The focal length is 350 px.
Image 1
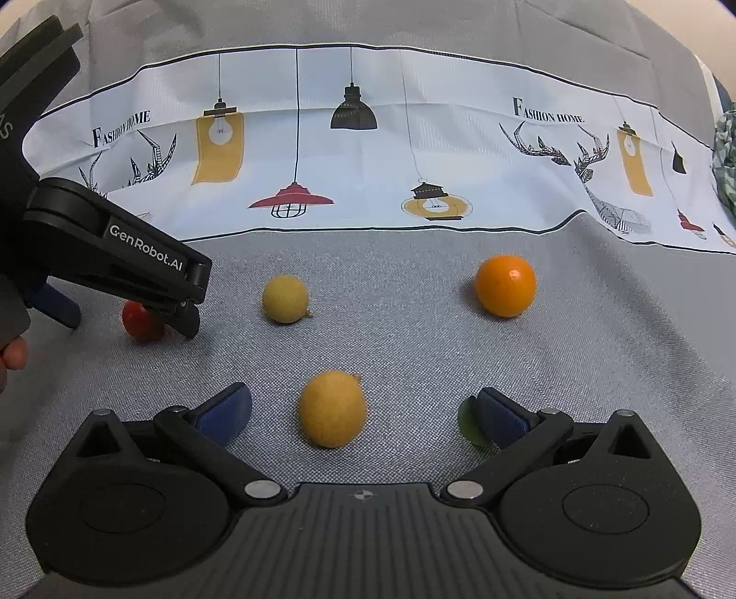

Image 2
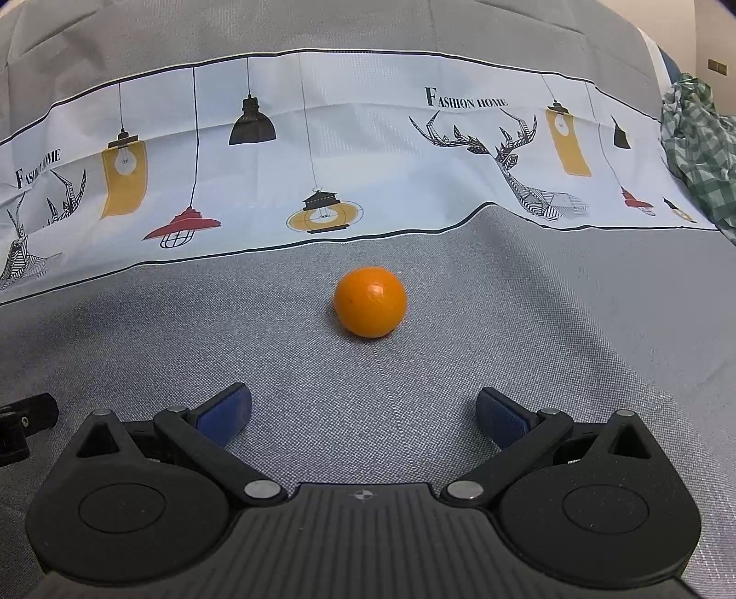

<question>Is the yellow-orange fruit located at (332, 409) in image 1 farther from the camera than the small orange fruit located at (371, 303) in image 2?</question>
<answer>No</answer>
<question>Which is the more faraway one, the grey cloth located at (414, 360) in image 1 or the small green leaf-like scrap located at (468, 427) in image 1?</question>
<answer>The grey cloth</answer>
